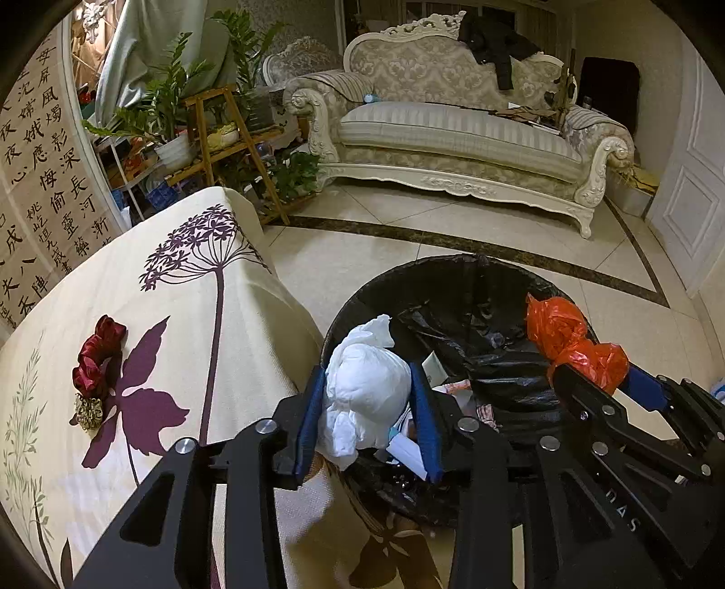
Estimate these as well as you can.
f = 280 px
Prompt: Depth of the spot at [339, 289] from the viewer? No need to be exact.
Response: 104 centimeters

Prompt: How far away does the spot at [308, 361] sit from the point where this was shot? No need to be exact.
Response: 21 centimeters

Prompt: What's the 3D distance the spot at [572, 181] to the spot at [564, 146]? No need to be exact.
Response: 19 centimeters

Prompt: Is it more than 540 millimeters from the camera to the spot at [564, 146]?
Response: yes

